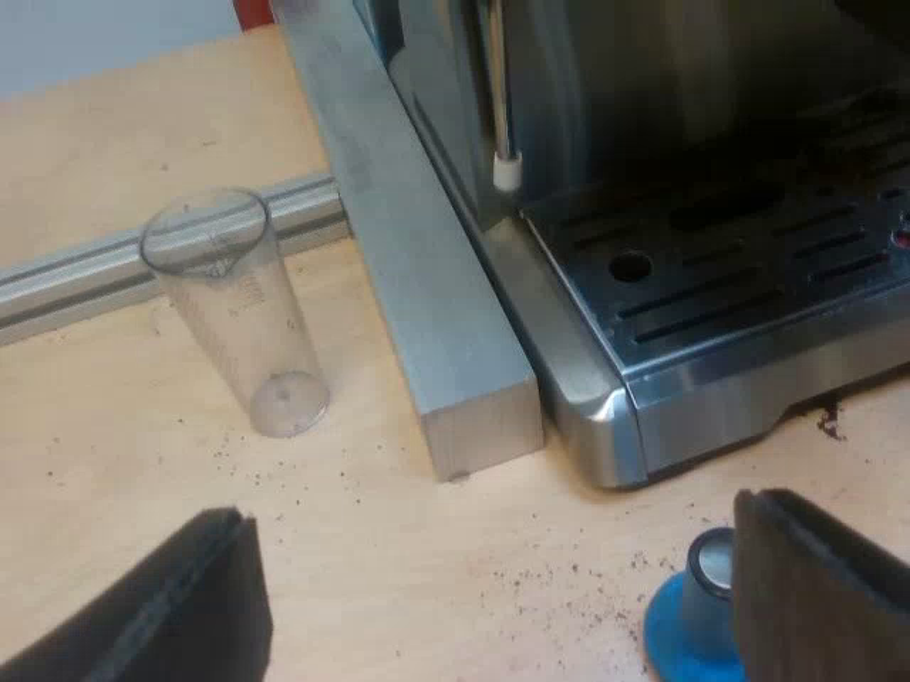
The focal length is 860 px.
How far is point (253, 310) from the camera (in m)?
0.36
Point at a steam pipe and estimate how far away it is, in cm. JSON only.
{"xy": [501, 100], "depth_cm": 36.0}
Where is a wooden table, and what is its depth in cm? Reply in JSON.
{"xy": [128, 469], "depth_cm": 41.9}
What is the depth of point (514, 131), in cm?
37.6
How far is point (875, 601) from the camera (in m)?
0.08
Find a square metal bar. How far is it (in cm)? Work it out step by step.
Pixel: (413, 256)
Edges: (359, 243), (454, 210)
Apparent span = sqrt((454 - 359)^2 + (243 - 210)^2) = 101 px
Actual span: about 5.0 cm
Distance from the camera = focal length * actual span / apparent span = 860 * 5.0 / 101 = 42.6 cm
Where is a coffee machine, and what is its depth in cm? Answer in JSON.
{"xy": [640, 85], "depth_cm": 38.6}
